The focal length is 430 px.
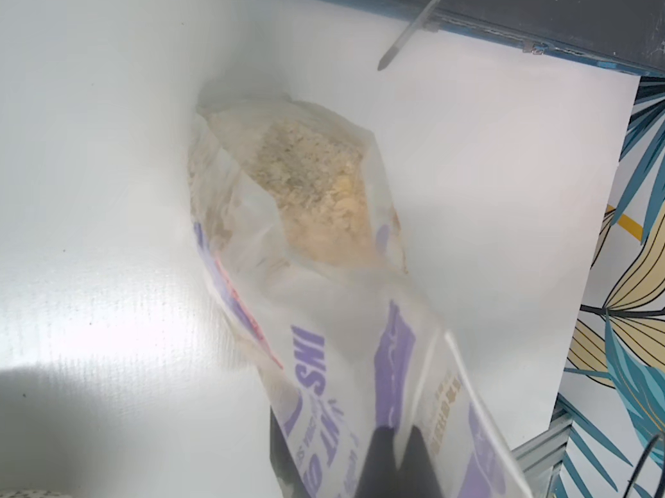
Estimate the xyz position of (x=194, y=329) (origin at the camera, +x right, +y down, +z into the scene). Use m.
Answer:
(-0.082, 0.044, 0.289)

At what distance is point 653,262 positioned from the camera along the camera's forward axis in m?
0.495

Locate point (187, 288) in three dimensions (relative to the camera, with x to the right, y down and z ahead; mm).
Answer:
(-84, 20, 277)

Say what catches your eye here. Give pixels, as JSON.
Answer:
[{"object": "flakes", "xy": [314, 175]}]

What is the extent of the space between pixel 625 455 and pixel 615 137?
1.314 ft

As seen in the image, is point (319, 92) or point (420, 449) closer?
point (420, 449)

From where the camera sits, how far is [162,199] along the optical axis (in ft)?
0.827

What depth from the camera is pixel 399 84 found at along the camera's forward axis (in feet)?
0.971

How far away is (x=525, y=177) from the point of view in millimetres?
397

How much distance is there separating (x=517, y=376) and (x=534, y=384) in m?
0.048

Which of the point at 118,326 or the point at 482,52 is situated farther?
the point at 482,52

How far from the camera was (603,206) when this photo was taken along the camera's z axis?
1.603 feet

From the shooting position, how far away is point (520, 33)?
0.279 m

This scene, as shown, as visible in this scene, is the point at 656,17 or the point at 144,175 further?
the point at 656,17

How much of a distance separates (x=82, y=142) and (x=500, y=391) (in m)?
0.464

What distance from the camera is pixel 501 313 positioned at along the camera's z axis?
0.450 meters

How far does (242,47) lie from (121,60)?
60mm

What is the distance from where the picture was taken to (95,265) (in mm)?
249
